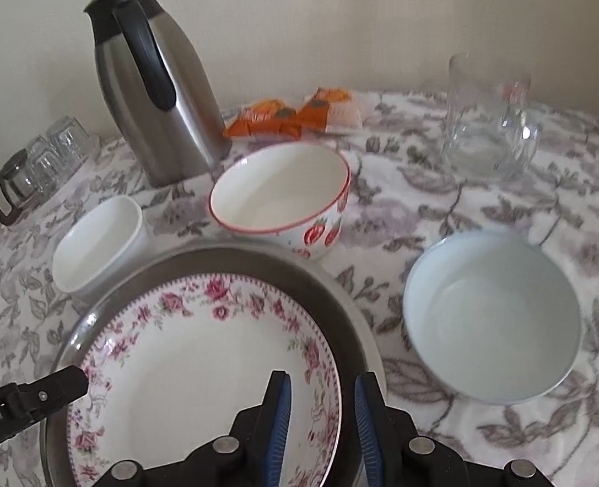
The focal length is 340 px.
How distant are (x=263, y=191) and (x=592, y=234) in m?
0.324

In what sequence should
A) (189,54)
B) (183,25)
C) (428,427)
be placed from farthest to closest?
(183,25) → (189,54) → (428,427)

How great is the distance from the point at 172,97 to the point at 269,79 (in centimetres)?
27.5

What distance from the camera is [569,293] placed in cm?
15.8

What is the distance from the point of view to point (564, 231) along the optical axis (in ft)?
0.793

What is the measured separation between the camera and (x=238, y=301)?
218 millimetres

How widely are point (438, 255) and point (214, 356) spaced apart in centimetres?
16.0

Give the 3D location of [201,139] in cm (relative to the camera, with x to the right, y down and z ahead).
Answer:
(-12.0, -13.0, 39.1)

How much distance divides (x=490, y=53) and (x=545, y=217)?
1.059 ft

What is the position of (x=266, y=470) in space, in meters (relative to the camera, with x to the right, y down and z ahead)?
(-0.009, 0.053, 0.067)

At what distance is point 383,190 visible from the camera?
0.321m

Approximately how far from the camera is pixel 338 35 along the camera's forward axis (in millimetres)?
453

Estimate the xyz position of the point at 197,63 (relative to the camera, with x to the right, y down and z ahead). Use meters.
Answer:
(-0.125, -0.222, 0.359)

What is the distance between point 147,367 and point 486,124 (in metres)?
0.343

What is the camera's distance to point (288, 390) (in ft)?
0.360

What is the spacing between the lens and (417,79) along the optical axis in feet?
1.572

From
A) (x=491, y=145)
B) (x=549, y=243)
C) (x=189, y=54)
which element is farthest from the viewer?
(x=189, y=54)

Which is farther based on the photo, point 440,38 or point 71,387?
point 440,38

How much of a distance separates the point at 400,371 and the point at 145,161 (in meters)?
0.373

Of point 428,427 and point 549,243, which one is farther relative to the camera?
point 549,243

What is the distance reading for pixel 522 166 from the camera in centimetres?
29.9

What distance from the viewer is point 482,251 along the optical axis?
0.665ft
